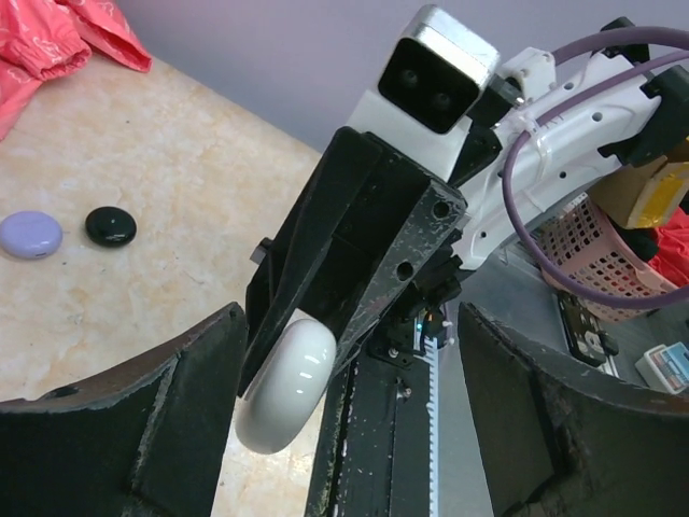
Where is the round lavender case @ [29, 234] left-right relative to the gripper fingers, and how far? -> left: 11.9 inches
Checking: how far is the round lavender case from my camera right now? -> 15.3 inches
